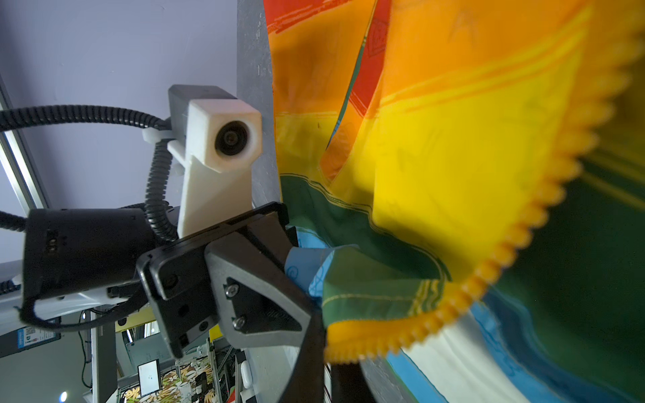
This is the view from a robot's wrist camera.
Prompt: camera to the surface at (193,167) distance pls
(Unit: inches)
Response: Roughly 4.9 inches

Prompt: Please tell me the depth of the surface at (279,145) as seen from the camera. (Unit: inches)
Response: Roughly 8.3 inches

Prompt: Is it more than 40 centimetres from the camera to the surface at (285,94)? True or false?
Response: False

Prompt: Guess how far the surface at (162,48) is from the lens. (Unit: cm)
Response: Roughly 45.9 centimetres

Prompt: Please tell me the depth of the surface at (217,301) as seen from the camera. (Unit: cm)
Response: Roughly 13.9 centimetres

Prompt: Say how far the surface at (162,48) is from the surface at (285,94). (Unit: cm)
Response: Roughly 45.5 centimetres

